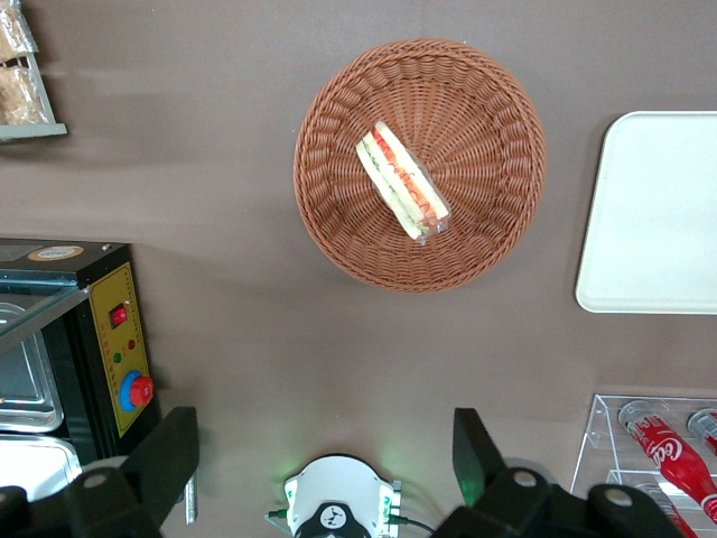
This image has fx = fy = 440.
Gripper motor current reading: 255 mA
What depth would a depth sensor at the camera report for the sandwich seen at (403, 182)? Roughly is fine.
0.47 metres

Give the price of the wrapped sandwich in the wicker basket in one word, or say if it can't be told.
Unknown

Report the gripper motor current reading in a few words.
255 mA

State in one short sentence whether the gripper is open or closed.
The gripper is open.

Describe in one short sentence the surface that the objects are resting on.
The objects are on a plain, smooth, brownish-grey surface.

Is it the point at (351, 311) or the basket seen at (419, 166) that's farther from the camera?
the point at (351, 311)

